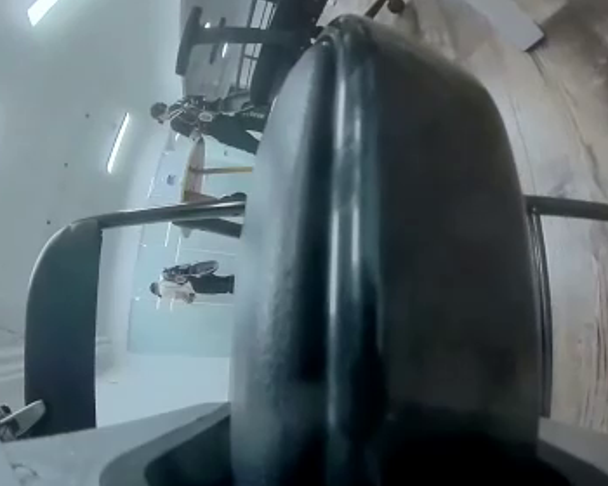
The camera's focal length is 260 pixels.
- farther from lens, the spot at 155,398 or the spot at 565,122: spot at 155,398
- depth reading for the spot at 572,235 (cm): 25.1
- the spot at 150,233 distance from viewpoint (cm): 501.0
